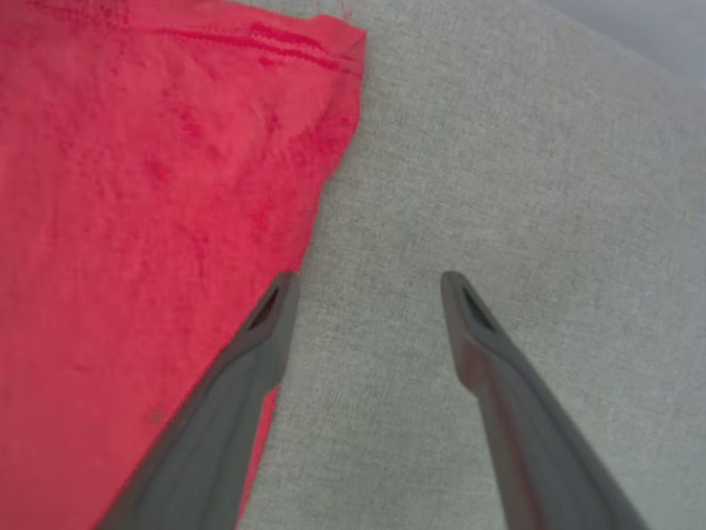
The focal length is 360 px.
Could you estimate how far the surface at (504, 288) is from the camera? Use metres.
0.181 m

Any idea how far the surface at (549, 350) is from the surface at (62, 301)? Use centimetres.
23.2 cm

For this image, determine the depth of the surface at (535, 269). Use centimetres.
18.3 cm

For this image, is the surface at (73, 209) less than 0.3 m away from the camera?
yes

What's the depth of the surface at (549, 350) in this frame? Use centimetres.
19.1 cm

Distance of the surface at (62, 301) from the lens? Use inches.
5.8 in

